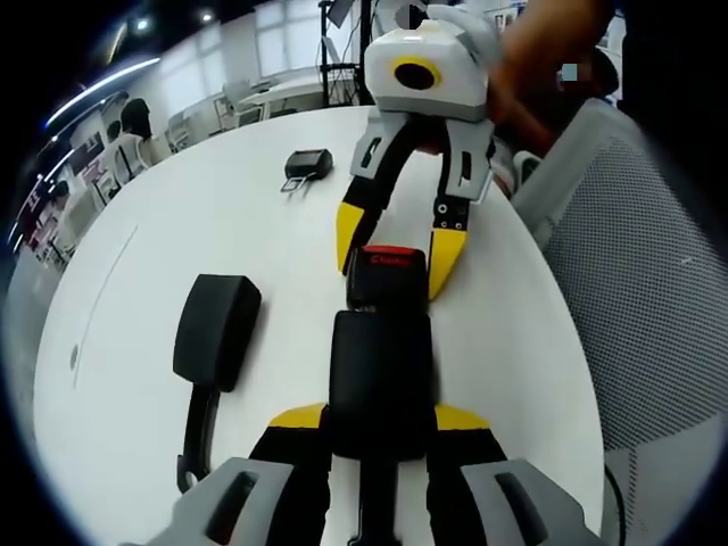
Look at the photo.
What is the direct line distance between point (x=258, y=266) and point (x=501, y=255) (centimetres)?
20.3

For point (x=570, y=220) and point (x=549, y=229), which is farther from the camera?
point (x=549, y=229)

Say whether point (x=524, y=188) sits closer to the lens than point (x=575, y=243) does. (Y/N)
N

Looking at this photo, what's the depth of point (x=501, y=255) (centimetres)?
18.4

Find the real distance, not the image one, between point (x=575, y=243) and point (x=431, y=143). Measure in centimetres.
16.8

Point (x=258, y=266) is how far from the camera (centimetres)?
18.0

